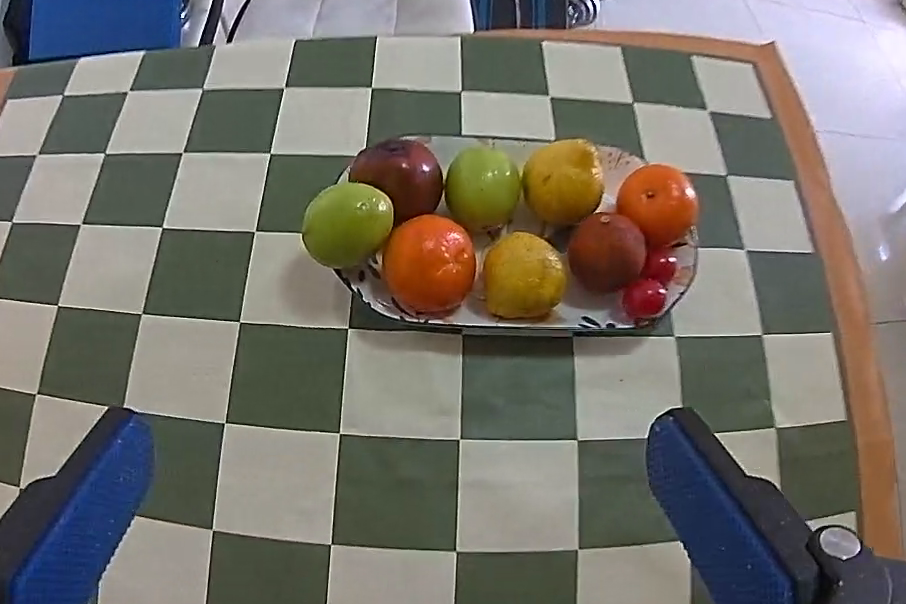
(1) If x-coordinates increased from the right edge toward the left edge, would the yellow citrus have a lower x-coordinate than the dark red apple at (x=397, y=176)?
Solution: Yes
(2) Because of the plate at (x=603, y=322), which side of the frame is the risky lane, left or right?
Solution: Right
(3) If the dark red apple at (x=397, y=176) started tipping sideways toward the orange at (x=657, y=203), which side of the dark red apple at (x=397, y=176), left or right as the camera sees it, would need a brace?
Solution: Right
